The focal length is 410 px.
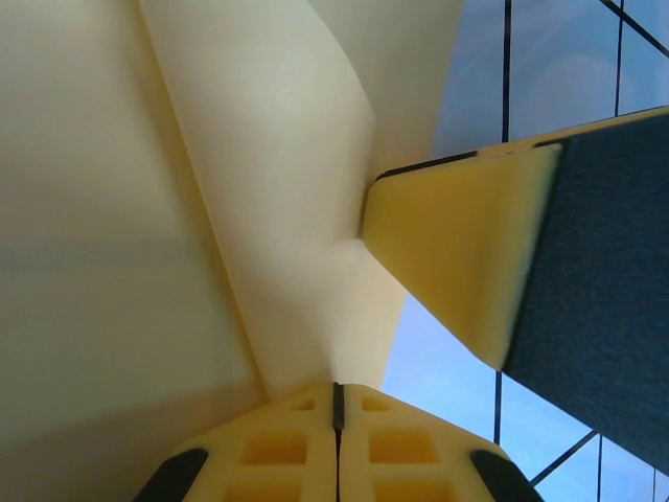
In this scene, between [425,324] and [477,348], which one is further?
[425,324]

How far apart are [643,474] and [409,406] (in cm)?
27.4

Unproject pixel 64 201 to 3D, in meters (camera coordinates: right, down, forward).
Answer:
(-0.040, -0.008, 0.062)

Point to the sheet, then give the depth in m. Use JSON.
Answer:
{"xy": [209, 209], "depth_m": 0.074}

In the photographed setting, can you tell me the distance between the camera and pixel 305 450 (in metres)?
0.070

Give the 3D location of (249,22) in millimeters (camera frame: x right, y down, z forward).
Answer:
(-15, -41, 73)

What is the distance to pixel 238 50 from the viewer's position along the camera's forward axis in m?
0.072

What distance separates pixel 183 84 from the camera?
2.67 inches

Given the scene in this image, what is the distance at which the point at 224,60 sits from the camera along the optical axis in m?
0.070

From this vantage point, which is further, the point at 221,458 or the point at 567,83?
the point at 567,83

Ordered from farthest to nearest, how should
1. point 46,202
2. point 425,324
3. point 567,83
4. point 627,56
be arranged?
point 627,56 → point 567,83 → point 425,324 → point 46,202

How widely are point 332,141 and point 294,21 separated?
0.080ft

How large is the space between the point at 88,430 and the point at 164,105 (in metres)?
0.055

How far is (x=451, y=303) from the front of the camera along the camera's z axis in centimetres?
6.9

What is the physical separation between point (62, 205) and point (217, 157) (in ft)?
0.082

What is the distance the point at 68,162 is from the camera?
0.202 ft

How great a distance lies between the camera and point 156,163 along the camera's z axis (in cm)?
6.9

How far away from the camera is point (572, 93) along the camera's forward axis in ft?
0.539
